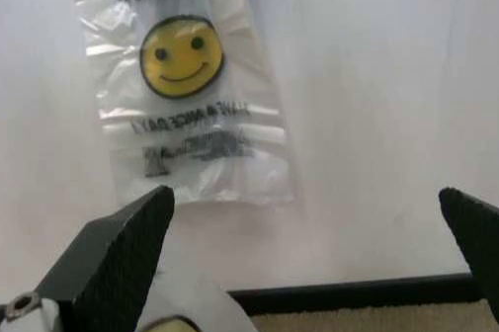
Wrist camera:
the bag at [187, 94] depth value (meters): 0.49
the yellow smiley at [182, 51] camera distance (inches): 18
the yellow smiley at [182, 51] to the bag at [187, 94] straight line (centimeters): 5
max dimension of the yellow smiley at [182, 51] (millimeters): 119
